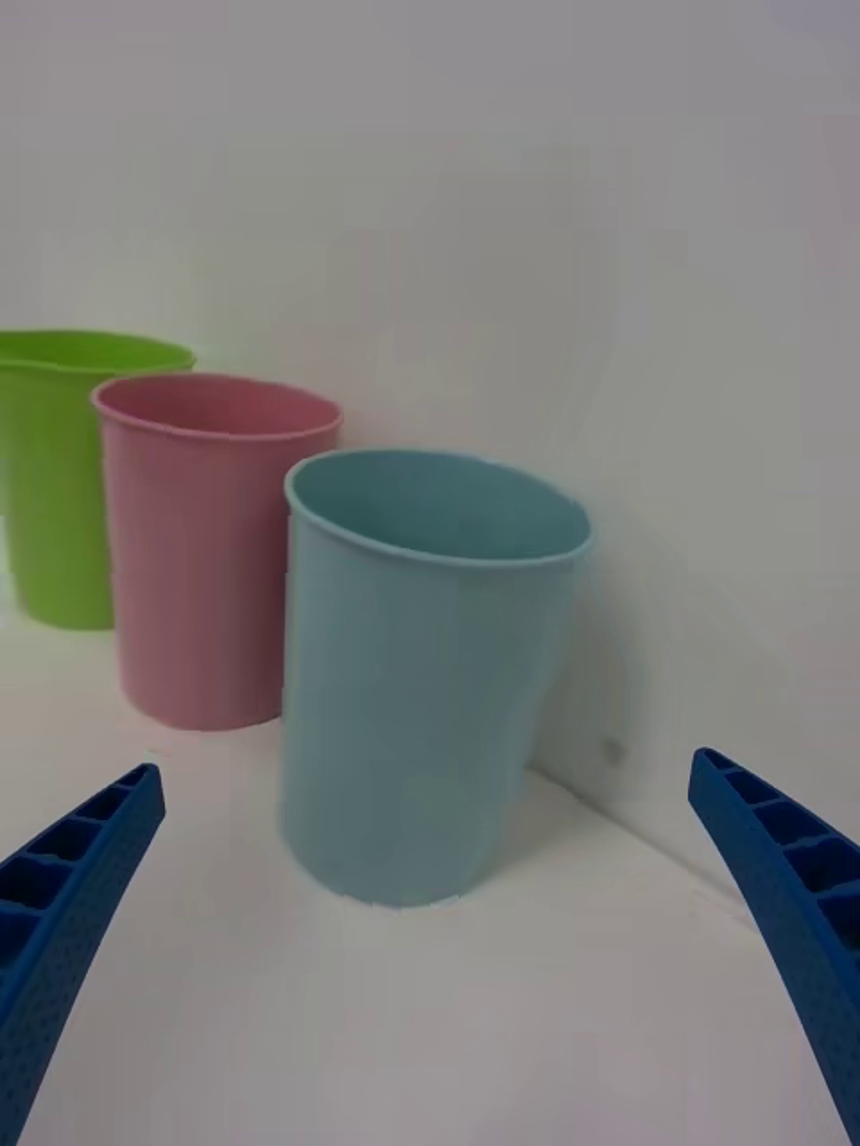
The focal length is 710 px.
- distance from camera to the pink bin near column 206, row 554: 45 cm
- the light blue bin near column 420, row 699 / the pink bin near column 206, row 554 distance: 19 cm
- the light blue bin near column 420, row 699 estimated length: 27 cm
